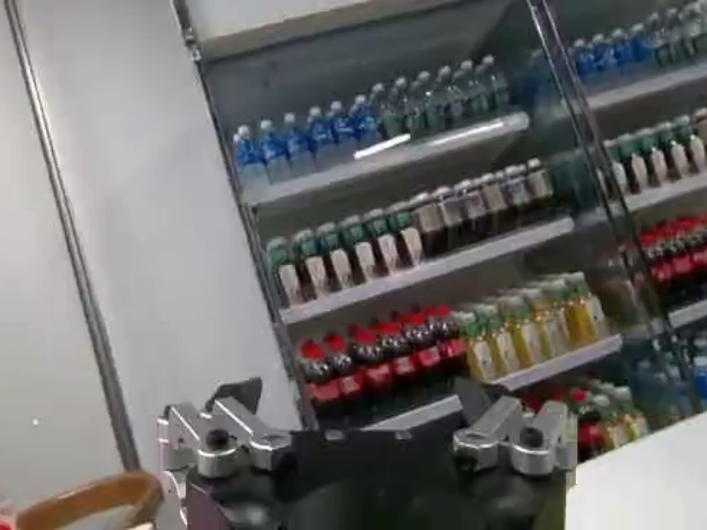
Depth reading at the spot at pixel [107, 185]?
Its depth is about 5.7 feet.
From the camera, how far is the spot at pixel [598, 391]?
Maybe 4.6 feet.
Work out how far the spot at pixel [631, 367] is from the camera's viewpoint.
Its depth is about 4.5 feet.
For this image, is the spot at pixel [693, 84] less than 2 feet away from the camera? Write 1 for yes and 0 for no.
0
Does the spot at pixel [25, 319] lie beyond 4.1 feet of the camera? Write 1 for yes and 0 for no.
1
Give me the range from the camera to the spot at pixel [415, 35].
Around 4.8 feet.
